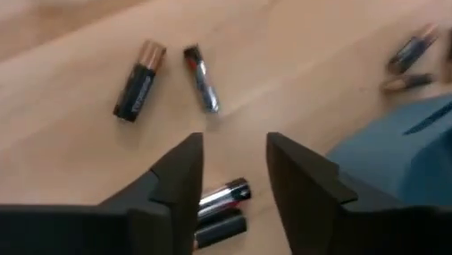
1. Can you estimate how wide the dark battery at pixel <152, 53> actually is (centimeters)?
1.5 cm
2. Distance of the dark battery at pixel <152, 53> from the lens?
[A] 7.7 cm [B] 17.5 cm [C] 11.6 cm [D] 26.4 cm
[B]
3. Can u tell how long the dark battery at pixel <152, 53> is
[A] 7.9 cm [B] 4.9 cm [C] 3.1 cm
[B]
